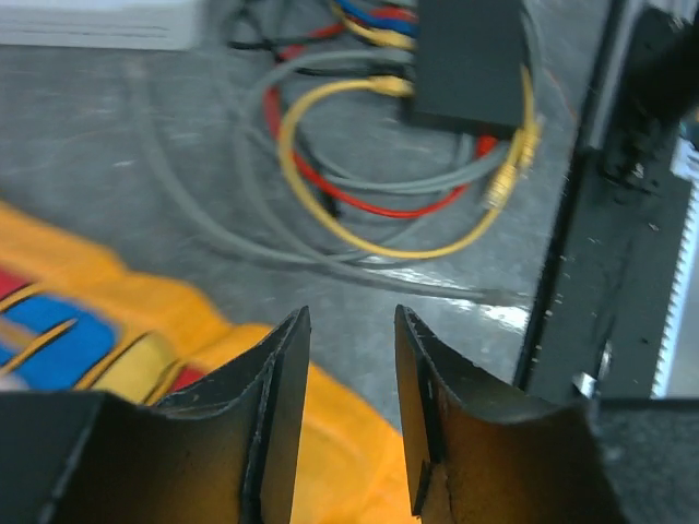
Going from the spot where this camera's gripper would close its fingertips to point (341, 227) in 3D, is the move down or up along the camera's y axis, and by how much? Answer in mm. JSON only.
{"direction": "up", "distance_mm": 47}

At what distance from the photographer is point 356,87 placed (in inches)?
14.29

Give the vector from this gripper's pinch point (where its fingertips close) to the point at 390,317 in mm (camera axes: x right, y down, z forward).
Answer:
(31, 26, 214)

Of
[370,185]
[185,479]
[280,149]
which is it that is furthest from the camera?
[370,185]

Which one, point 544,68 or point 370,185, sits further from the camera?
point 544,68

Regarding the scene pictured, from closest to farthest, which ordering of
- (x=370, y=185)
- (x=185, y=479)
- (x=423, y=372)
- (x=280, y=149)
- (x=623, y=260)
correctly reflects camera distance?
(x=185, y=479), (x=423, y=372), (x=280, y=149), (x=370, y=185), (x=623, y=260)

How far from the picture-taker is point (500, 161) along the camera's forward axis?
39.0 cm

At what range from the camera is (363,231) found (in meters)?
0.371

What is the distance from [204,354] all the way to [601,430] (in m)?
0.254

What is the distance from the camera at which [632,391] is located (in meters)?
0.379

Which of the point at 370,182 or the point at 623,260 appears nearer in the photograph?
the point at 370,182

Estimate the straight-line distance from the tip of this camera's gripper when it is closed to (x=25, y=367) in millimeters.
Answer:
181

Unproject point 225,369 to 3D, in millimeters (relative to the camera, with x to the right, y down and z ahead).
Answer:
(-28, 23, 92)

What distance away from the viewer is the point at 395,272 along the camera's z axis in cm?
36.9

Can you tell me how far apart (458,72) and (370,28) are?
0.286ft

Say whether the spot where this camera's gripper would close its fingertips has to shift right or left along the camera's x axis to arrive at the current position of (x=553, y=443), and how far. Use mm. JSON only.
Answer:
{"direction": "right", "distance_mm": 19}

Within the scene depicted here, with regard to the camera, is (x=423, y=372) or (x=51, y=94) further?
(x=51, y=94)

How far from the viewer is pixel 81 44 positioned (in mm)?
359

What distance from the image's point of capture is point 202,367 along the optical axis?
9.77 inches

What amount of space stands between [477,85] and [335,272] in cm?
20.3

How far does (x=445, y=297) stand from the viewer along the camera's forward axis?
0.372 meters

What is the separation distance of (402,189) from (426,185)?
0.022 metres

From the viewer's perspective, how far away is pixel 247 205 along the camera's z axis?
36.0cm

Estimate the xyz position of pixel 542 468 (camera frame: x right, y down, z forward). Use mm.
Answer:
(18, 19, 40)

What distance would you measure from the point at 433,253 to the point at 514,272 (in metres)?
0.084

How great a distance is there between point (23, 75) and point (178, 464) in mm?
433

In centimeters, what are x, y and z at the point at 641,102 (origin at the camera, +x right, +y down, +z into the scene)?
(27.2, -15.4, 40.2)
